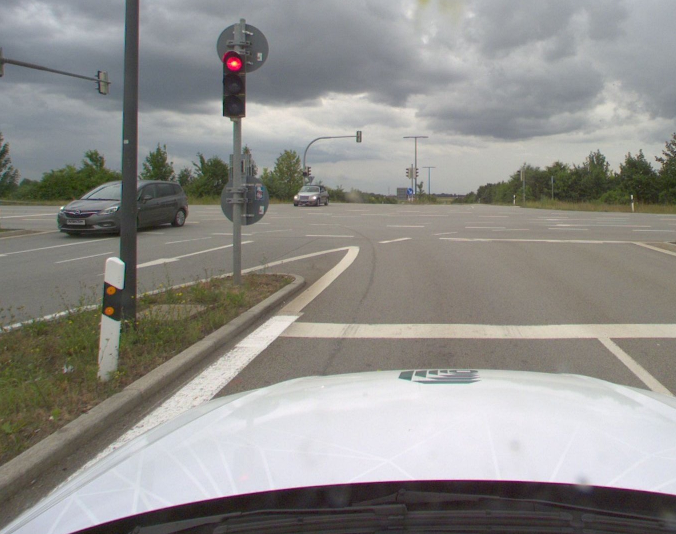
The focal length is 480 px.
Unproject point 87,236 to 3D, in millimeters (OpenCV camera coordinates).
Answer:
(-7122, -1024, 15991)

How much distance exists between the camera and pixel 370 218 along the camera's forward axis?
22.1 meters

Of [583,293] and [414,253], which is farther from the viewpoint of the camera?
[414,253]

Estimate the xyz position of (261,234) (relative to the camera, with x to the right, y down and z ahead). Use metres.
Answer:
(-2.17, -1.01, 15.37)

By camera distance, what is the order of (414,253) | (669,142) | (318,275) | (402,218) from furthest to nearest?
1. (669,142)
2. (402,218)
3. (414,253)
4. (318,275)

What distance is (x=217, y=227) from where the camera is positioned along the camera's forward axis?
1811cm

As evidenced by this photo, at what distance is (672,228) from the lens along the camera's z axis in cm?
1612

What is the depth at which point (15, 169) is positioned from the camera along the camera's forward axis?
45.3m

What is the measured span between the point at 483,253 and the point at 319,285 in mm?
4728

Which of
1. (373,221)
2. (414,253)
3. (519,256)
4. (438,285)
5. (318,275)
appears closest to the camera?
(438,285)

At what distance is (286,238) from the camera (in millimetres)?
14339

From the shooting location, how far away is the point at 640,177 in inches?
1487

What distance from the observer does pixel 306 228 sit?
57.2ft

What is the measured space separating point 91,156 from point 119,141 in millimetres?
44353

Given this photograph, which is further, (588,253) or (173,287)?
(588,253)

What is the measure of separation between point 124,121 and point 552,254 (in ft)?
29.3

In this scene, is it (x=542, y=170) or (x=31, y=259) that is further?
(x=542, y=170)

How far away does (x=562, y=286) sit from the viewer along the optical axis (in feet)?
23.3

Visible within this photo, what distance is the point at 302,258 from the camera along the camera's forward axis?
10.6 metres

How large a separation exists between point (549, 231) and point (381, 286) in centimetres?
991

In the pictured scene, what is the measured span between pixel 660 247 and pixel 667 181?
106ft

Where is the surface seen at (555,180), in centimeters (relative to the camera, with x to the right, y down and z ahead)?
(2153, -813, 4438)

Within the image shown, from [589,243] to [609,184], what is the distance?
34.7 meters
